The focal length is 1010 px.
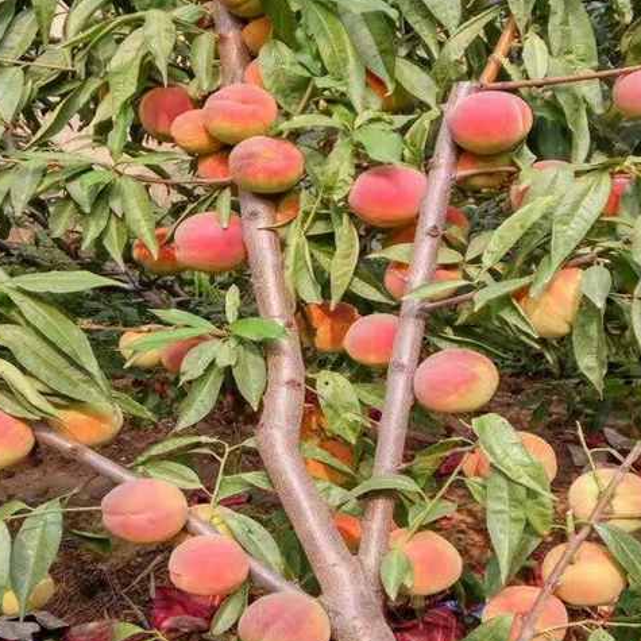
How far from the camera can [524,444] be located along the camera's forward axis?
99 cm

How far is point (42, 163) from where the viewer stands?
3.75 ft

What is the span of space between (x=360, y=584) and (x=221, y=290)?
87.3 inches

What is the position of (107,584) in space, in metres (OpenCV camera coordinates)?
(-0.48, 0.60, 2.28)

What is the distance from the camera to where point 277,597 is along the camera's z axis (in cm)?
97

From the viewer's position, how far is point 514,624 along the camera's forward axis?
0.99 m

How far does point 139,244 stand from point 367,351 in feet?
1.19

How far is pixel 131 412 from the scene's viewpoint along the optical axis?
1.17m

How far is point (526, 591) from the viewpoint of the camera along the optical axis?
3.34 feet

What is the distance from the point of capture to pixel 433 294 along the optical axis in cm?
101

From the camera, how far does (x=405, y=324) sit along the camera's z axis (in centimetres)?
110

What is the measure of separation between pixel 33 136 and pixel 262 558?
0.73 m

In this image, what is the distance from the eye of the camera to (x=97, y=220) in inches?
47.3

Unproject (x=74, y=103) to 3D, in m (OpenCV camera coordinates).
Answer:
(-0.32, -0.28, 1.31)

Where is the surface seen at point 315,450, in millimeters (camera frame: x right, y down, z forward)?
(-6, 146, 1132)

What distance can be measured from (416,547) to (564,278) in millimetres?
313

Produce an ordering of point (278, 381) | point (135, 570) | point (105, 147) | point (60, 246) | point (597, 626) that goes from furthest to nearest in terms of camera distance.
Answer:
point (135, 570) > point (60, 246) > point (105, 147) > point (278, 381) > point (597, 626)

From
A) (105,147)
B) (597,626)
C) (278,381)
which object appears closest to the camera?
(597,626)

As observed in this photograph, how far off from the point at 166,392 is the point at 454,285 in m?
1.40

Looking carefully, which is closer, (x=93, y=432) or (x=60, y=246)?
(x=93, y=432)

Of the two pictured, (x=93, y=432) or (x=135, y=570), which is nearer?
(x=93, y=432)

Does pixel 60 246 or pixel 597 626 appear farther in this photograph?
pixel 60 246

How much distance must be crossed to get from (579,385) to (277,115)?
1.83 metres
